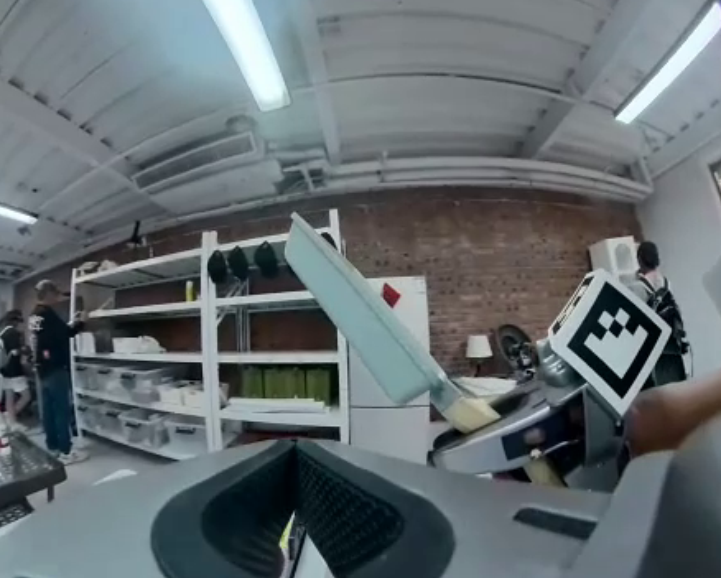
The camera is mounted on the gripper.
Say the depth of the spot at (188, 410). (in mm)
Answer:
1421 millimeters.
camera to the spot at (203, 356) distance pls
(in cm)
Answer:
149.1 centimeters.
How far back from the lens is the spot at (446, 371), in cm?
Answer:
217.1 centimeters.
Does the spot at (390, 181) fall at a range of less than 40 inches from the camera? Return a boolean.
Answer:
False
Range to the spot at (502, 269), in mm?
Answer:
2317 millimeters.
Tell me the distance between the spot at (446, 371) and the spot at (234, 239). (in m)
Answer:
2.438 meters.
